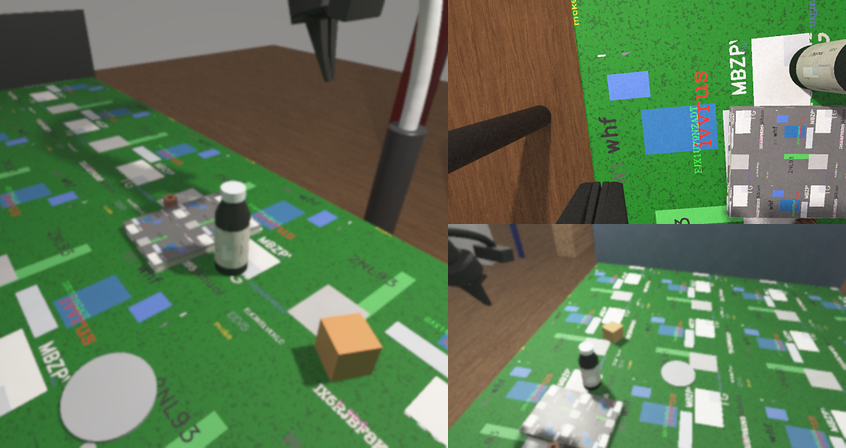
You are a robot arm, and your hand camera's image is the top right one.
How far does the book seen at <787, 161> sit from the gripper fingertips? 26.2 cm away.
